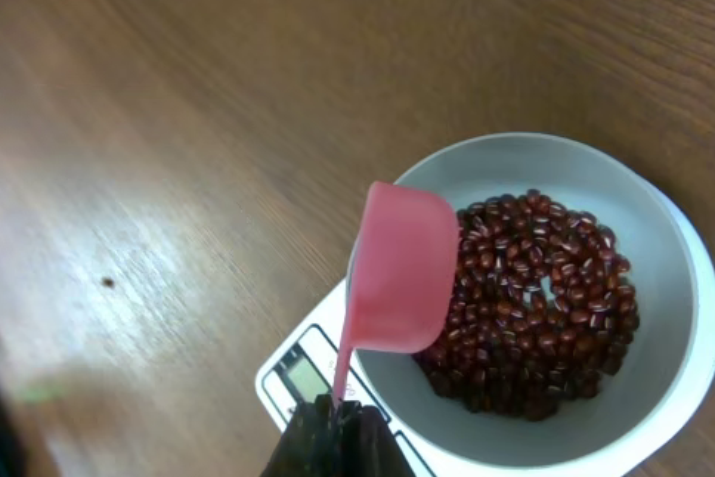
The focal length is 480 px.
Please report the distance between the fingertips and the bowl @ column 497, row 164.

about 13.7 cm

